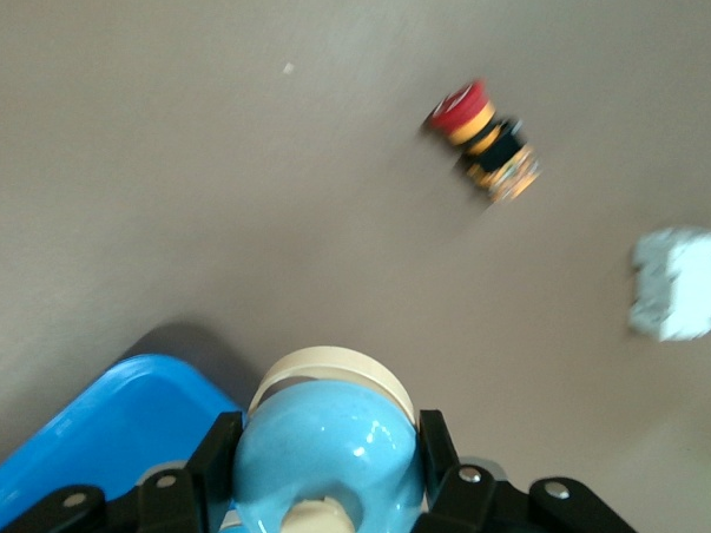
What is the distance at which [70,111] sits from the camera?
0.278 metres

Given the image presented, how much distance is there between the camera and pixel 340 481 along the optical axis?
120 millimetres

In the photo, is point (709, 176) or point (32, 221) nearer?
point (32, 221)

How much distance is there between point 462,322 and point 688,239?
18.0 cm

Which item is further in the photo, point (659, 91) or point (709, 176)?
point (709, 176)

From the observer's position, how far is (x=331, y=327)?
1.114 ft

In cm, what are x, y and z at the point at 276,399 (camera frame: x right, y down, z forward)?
(-2.3, 3.9, 13.4)

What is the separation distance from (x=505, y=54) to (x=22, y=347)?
38.4 cm

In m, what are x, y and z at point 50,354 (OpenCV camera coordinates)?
(-0.208, 0.060, 0.310)

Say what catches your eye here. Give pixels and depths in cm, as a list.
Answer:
- red-and-orange button [487, 144]: 29.8 cm
- whitish block [682, 283]: 33.8 cm

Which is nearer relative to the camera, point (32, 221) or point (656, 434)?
point (32, 221)

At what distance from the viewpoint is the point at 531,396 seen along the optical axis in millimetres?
384

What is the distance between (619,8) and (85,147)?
37.3 centimetres

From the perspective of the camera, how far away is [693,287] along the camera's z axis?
0.340m

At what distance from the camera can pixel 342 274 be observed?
1.086 feet

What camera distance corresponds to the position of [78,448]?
1.065 feet

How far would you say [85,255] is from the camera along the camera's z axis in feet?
0.981
